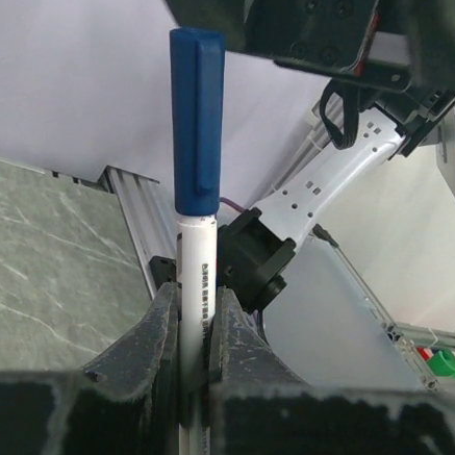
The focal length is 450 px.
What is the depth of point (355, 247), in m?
1.51
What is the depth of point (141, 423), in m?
0.05
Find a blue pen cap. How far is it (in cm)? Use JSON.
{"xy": [195, 44], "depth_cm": 9.0}
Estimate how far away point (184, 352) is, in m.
0.10
